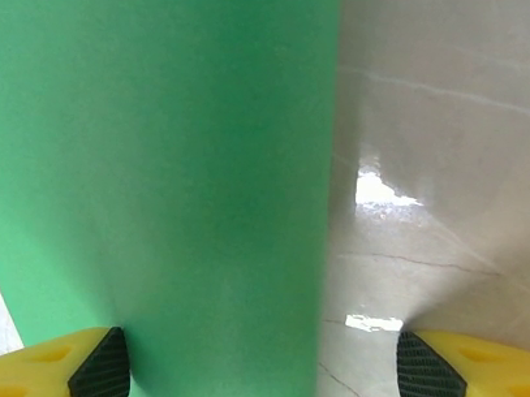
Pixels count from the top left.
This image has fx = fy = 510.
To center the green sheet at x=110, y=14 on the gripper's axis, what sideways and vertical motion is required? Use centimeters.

The in-plane displacement from the gripper axis to the green sheet at x=110, y=14 amounts to 2.3 cm to the left and 5.9 cm up.

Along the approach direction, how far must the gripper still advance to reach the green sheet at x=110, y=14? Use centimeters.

The approach-axis offset between the TCP and the green sheet at x=110, y=14 is 0.6 cm.

